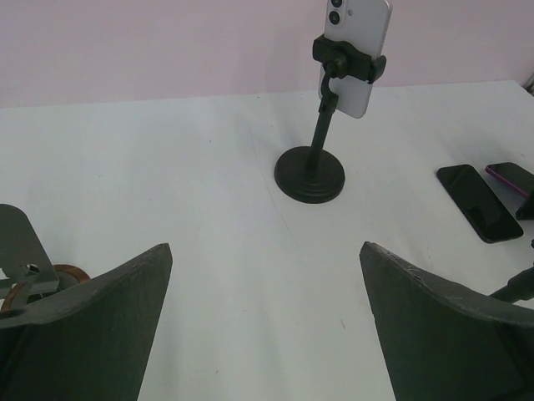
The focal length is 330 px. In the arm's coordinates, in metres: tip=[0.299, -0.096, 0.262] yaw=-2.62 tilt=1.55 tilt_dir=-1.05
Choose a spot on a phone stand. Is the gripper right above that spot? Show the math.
Phone stand: pixel (309, 173)
Spot straight below the gripper: (249, 366)
Offset right in the picture ≈ 0.081 m
Offset up in the picture ≈ 0.272 m
Picture right, in the arm's axes = (cos(yaw), sin(yaw)) = (cos(-2.62), sin(-2.62)) = (-0.867, -0.498)
Picture up, in the arm's axes = (-sin(yaw), cos(yaw)) = (0.498, -0.867)
Move = offset right · picture right + offset up · picture up = 0.081 · (-0.867, -0.498) + 0.272 · (0.498, -0.867) = (0.065, -0.276) m
Target = tip + move = (0.299, -0.096) + (0.065, -0.276) = (0.364, -0.372) m
Distance to move = √(0.065² + (-0.276)²) = 0.284 m
Lined up (within 0.02 m)? 0.284 ≥ 0.02, so no
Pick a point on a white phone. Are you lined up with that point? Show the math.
White phone: pixel (359, 22)
Spot straight below the gripper: (249, 366)
Offset right in the picture ≈ 0.097 m
Offset up in the picture ≈ 0.277 m
Picture right, in the arm's axes = (cos(yaw), sin(yaw)) = (cos(-2.62), sin(-2.62)) = (-0.867, -0.498)
Picture up, in the arm's axes = (-sin(yaw), cos(yaw)) = (0.498, -0.867)
Move = offset right · picture right + offset up · picture up = 0.097 · (-0.867, -0.498) + 0.277 · (0.498, -0.867) = (0.054, -0.288) m
Target = tip + move = (0.299, -0.096) + (0.054, -0.288) = (0.353, -0.384) m
Distance to move = √(0.054² + (-0.288)²) = 0.293 m
Lined up (within 0.02 m)? 0.293 ≥ 0.02, so no
